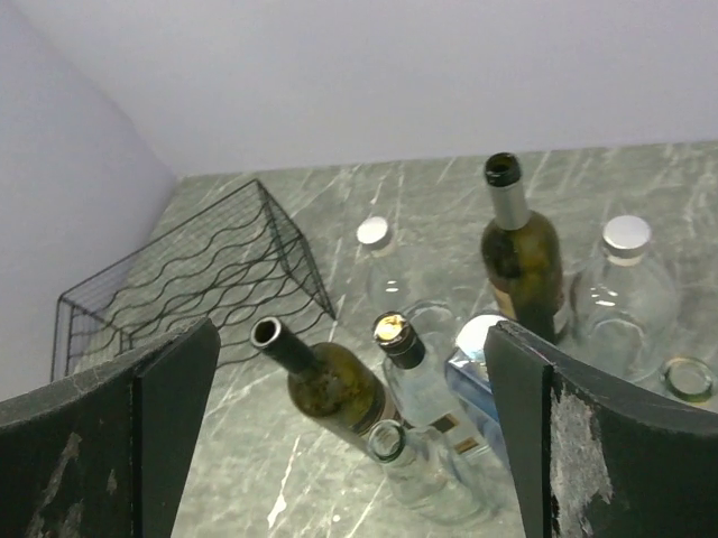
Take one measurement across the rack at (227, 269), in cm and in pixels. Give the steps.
Actual size ≈ 51.8 cm
Edge pixels: (51, 363), (307, 242)
Size in pixels = √((307 − 51)² + (363 − 242)²) = 283 px
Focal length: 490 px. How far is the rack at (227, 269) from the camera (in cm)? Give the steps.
Depth = focal length × actual size / size in pixels = 490 × 51.8 / 283 = 89.7 cm
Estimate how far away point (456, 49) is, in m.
0.655
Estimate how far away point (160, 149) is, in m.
1.045
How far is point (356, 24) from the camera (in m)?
0.663
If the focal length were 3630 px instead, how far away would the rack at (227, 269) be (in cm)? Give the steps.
Depth = focal length × actual size / size in pixels = 3630 × 51.8 / 283 = 664.4 cm
